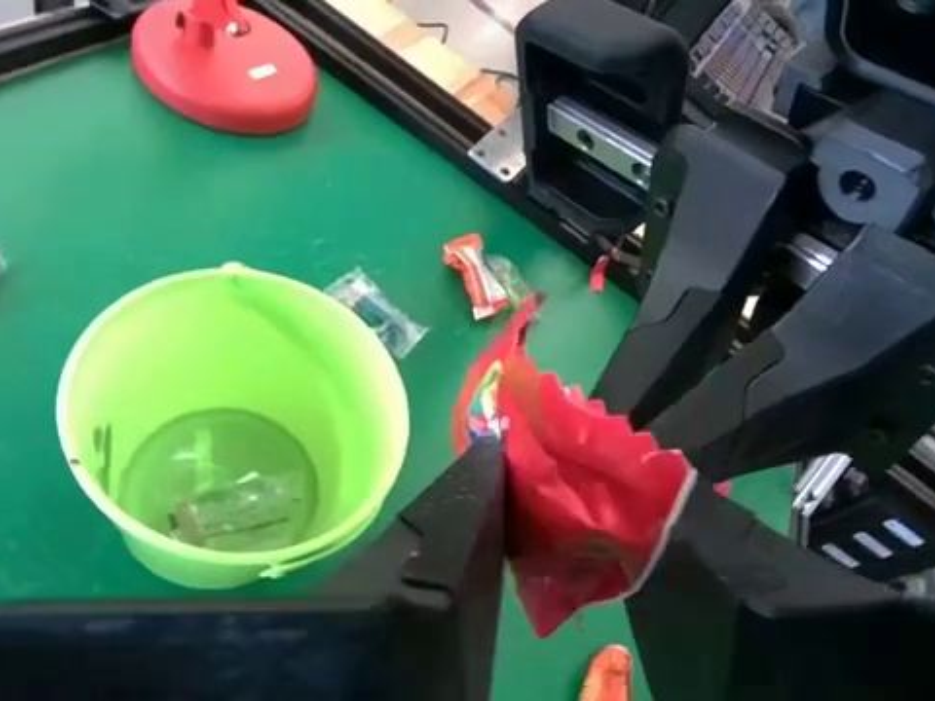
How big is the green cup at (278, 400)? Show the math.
True size ≈ 14.6 cm
Edge pixels: (82, 488), (386, 353)
Apparent size = √((386 - 82)² + (488 - 353)²) = 333 px
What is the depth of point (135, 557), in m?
0.328
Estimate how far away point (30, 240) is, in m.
0.394
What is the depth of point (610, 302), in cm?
61.8
